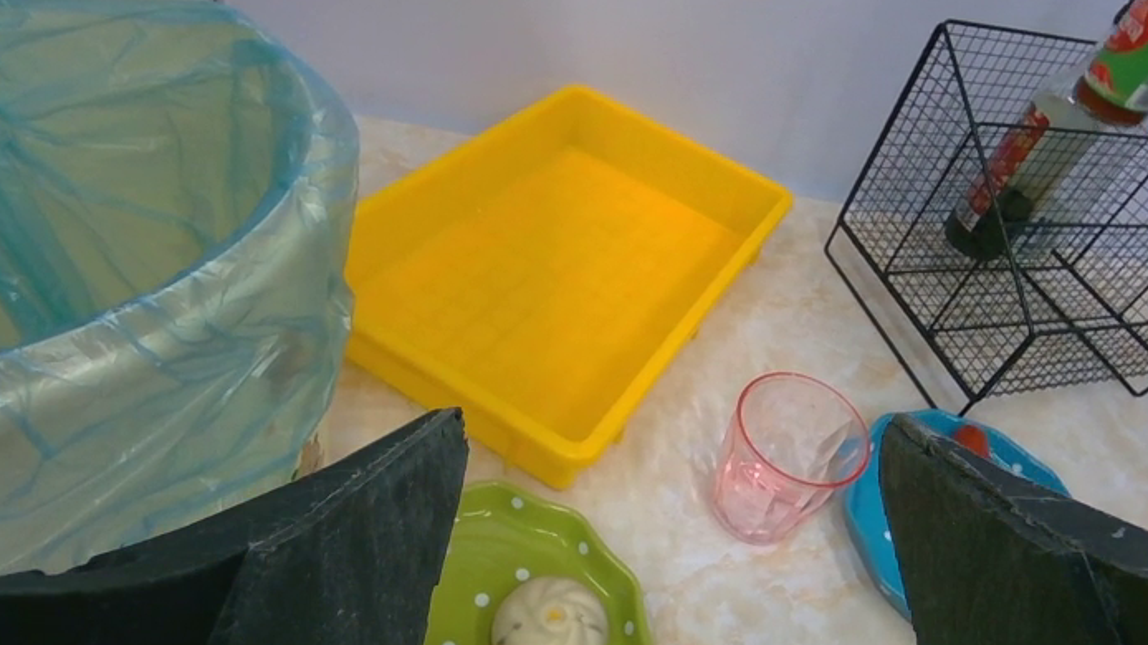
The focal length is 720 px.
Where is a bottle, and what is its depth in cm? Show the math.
Position in the image: (1094, 100)
Edges: (1085, 65), (1140, 120)
Size in pixels = √((1140 − 1085)² + (120 − 65)²) = 78 px
Real size ≈ 6.0 cm
Distance = focal length × real size / size in pixels = 720 × 6.0 / 78 = 55.4 cm
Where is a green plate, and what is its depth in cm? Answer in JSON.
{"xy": [523, 538], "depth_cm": 41.6}
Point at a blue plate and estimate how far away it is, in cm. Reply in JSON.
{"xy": [865, 516], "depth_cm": 48.8}
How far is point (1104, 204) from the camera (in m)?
0.755
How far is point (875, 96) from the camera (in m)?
0.734
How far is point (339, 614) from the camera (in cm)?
9.5
